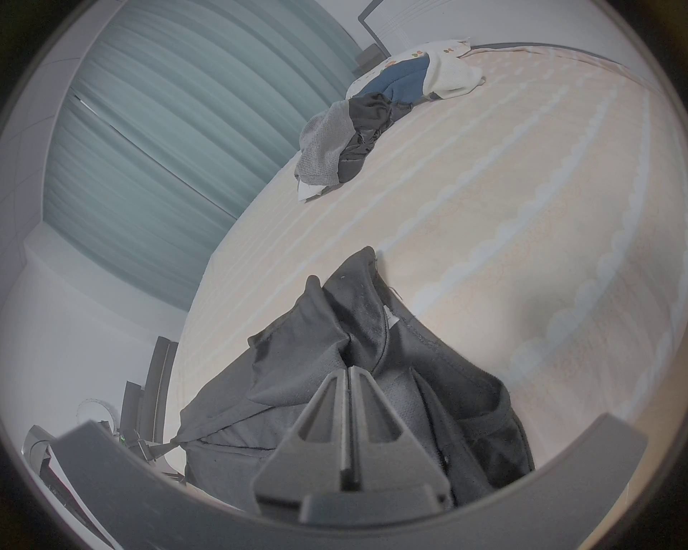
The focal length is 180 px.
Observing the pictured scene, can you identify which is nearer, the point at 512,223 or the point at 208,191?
the point at 512,223

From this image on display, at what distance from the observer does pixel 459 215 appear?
14.8 cm

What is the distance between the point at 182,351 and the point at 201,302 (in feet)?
0.812

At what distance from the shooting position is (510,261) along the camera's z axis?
10.4 centimetres

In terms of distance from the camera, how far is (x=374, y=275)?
165 mm

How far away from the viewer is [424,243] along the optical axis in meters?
0.160

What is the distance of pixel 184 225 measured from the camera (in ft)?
4.446

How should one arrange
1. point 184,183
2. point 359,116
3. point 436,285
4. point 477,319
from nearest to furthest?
point 477,319 < point 436,285 < point 359,116 < point 184,183

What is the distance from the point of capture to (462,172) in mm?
164

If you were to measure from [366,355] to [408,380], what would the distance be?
35 mm

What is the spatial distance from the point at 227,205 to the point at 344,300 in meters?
1.701

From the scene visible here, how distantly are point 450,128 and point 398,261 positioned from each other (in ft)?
0.785

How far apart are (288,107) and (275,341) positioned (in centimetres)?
156.2

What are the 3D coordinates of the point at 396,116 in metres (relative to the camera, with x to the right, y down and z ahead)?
(0.120, -0.363, 0.336)

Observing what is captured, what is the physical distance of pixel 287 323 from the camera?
0.213 m

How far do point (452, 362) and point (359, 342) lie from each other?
0.224ft

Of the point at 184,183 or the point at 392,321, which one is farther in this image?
the point at 184,183

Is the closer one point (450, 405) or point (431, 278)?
point (450, 405)

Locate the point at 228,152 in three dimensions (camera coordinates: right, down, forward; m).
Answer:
(-0.879, -0.942, 1.111)

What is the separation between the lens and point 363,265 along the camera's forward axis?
163mm

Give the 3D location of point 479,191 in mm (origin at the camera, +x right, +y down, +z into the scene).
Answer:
(129, -79, 142)

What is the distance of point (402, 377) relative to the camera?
110mm

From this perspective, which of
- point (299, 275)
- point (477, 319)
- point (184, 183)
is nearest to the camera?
point (477, 319)
